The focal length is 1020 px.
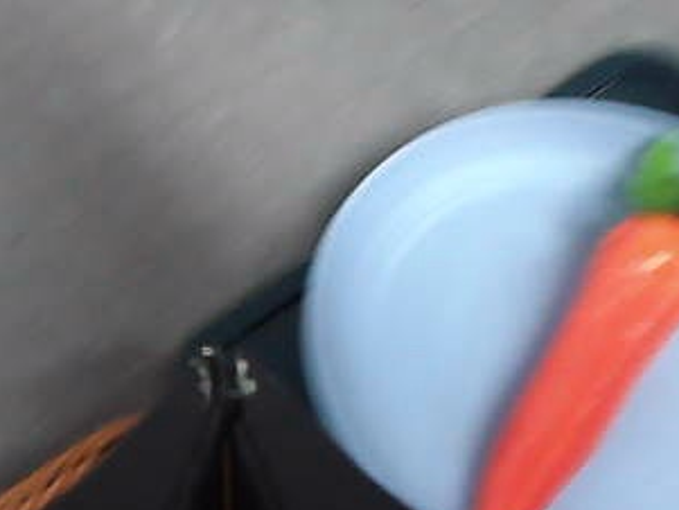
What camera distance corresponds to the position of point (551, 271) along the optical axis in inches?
16.77

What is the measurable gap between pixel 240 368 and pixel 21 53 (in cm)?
40.5

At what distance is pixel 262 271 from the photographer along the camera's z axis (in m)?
0.437

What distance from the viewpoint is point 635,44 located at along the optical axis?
485 mm

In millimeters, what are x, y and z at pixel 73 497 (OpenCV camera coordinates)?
(-24, 22, 93)

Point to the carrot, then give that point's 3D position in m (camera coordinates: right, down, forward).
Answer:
(592,355), at (0.088, 0.035, 0.378)

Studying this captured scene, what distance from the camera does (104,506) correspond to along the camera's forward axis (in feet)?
0.298

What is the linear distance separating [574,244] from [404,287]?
72 millimetres

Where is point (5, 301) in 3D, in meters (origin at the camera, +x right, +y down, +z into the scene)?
(-0.143, 0.020, 0.431)

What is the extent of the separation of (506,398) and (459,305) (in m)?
0.040

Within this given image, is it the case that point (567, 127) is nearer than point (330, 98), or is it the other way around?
point (567, 127)

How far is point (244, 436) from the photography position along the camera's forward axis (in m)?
0.108

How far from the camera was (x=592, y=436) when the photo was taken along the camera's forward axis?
0.375m

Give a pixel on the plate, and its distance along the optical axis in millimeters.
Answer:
(391, 292), 421 millimeters

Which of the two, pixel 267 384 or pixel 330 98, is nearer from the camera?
pixel 267 384

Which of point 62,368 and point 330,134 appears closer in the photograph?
point 62,368

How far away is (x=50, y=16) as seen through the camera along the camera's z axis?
0.500m

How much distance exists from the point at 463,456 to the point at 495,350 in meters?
0.045

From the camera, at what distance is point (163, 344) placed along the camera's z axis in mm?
423
